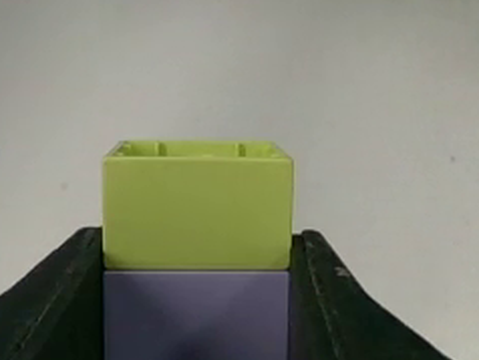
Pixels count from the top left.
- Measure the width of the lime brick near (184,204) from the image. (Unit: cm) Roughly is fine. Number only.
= 3
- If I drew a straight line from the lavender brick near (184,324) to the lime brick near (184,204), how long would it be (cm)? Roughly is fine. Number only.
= 2
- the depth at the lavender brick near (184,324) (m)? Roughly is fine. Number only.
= 0.13
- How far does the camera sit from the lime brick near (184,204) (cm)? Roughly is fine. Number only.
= 13
